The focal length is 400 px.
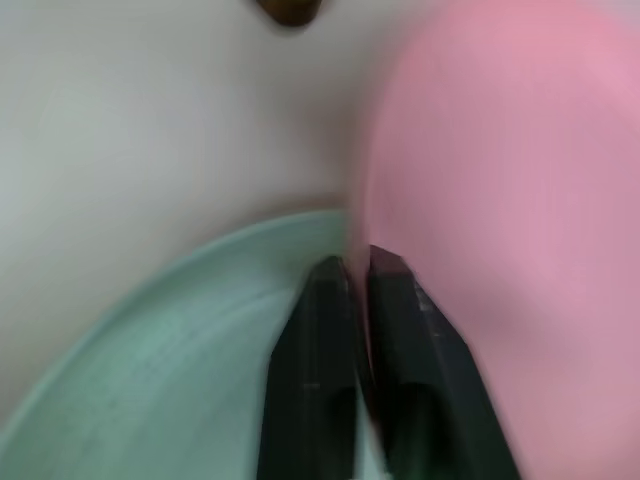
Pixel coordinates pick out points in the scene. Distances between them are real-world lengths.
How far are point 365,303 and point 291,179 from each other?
7.0cm

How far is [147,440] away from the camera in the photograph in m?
0.11

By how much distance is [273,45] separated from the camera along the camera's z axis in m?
0.15

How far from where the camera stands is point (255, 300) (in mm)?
123

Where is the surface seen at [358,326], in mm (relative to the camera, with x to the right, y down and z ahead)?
(8, 17, 74)

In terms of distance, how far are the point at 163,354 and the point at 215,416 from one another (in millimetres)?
25

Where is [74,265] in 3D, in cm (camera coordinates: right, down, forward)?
(-7.0, 0.8, 11.2)

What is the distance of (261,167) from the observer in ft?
0.45

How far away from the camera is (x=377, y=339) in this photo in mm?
69

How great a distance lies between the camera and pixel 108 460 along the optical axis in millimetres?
104

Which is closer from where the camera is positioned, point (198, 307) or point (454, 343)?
point (454, 343)

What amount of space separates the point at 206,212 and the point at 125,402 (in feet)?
0.20

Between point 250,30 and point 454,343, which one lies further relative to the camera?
point 250,30

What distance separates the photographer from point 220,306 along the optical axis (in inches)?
4.65

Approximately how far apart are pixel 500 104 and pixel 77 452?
0.17 meters

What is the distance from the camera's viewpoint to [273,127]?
0.14 metres

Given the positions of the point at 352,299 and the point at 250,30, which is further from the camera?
the point at 250,30

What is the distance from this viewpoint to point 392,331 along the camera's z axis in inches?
2.61

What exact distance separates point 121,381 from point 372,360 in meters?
0.07

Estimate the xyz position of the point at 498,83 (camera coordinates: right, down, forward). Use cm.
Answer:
(6.3, -5.3, 13.2)

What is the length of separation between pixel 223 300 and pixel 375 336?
6.2 cm
